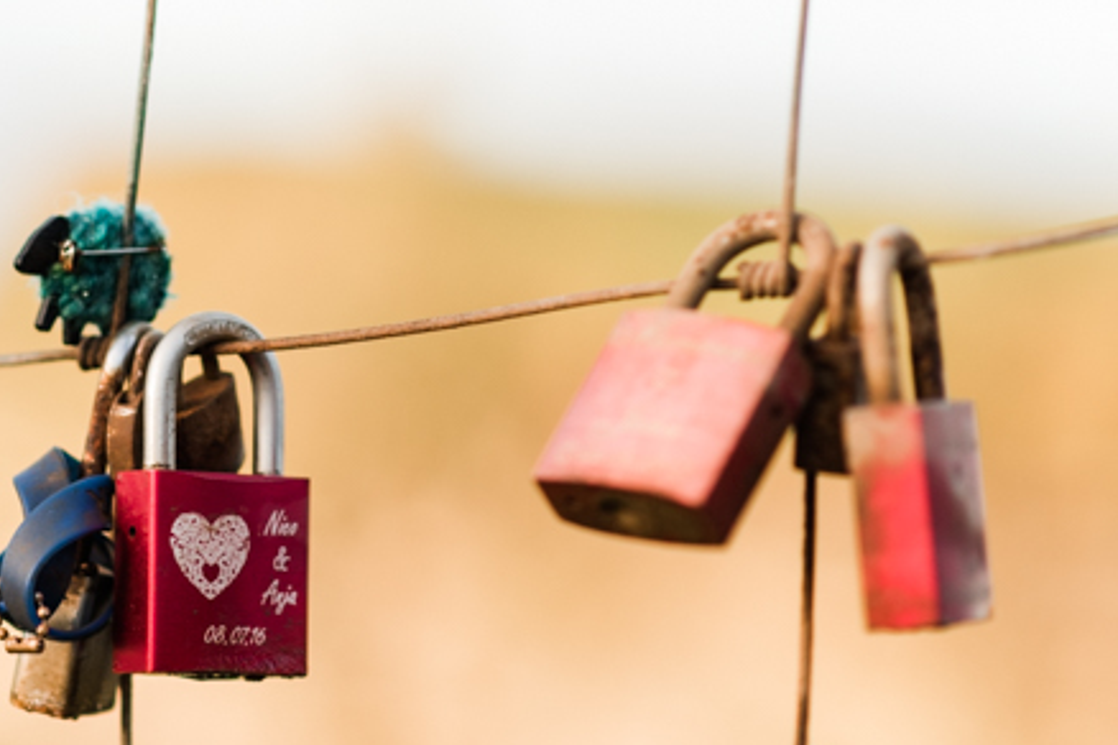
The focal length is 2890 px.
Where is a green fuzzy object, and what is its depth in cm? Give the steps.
Location: (103, 271)
Endpoints: (65, 320), (156, 215)
Apparent span = √((156 − 65)² + (320 − 215)²) = 139 px
Physical span ≈ 2.9 cm
Depth = focal length × physical span / apparent span = 2890 × 2.9 / 139 = 60.3 cm
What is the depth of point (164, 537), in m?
0.55
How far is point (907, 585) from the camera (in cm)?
45.6
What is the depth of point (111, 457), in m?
0.57
